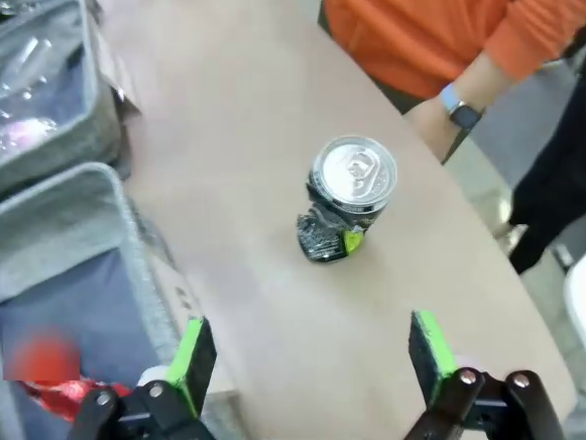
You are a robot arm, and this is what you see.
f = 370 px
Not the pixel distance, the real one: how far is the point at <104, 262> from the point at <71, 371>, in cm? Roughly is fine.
10 centimeters
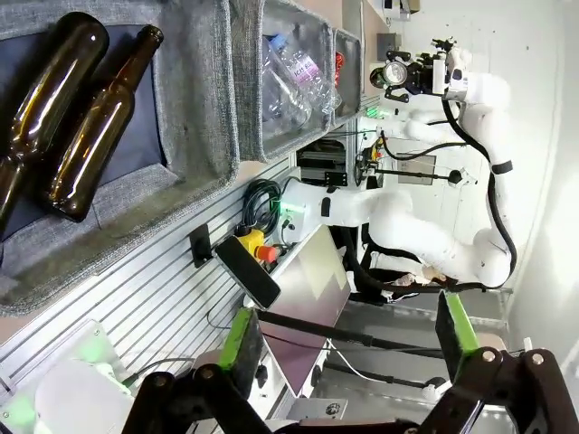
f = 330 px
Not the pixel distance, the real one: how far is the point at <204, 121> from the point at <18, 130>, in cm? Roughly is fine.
21 centimeters
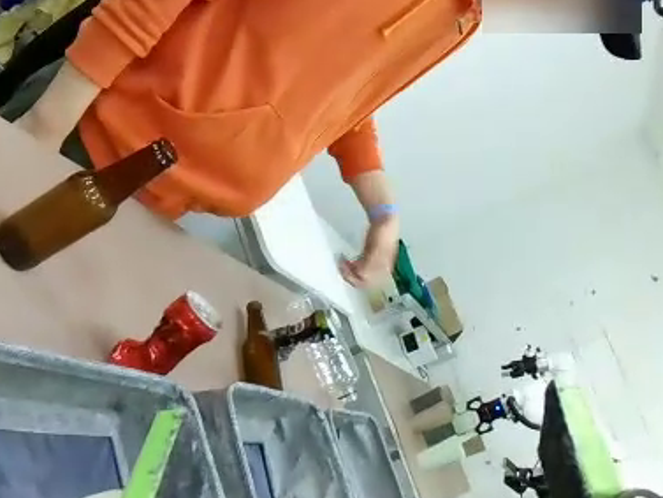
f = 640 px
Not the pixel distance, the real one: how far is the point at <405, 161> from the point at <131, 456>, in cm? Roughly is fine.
278 centimeters
